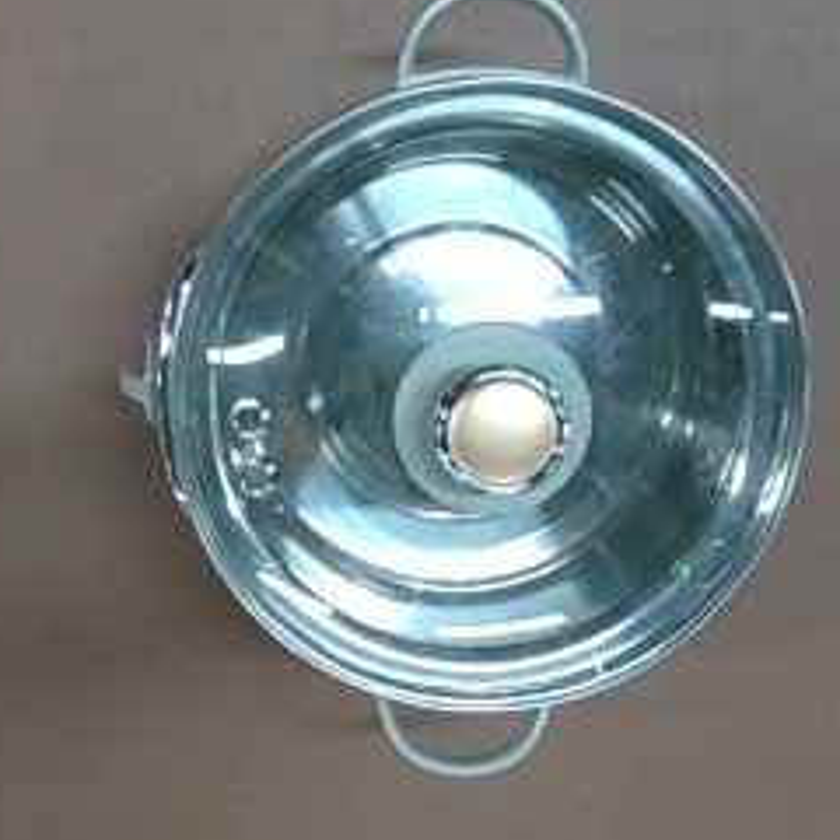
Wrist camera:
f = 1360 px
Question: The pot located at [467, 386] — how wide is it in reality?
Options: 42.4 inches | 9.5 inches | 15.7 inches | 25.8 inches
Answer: 9.5 inches

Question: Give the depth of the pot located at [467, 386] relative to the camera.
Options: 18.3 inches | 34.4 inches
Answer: 18.3 inches

